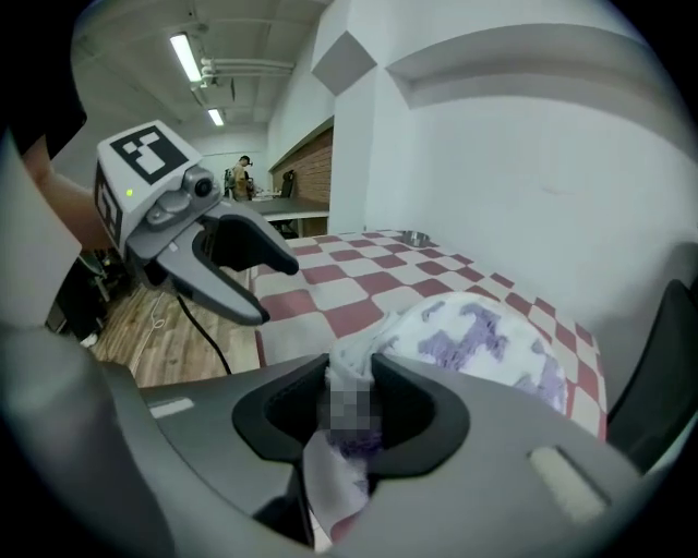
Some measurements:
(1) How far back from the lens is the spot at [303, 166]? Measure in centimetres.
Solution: Around 190.6 cm
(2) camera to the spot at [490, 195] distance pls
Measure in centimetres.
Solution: Around 40.6 cm
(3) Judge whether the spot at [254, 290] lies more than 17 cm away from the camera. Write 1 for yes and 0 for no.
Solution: 1
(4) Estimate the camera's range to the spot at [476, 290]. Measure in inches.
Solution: Around 12.7 in
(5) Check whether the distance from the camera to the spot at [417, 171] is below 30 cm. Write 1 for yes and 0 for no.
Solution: 0
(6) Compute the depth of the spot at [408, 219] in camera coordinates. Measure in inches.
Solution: Around 28.4 in
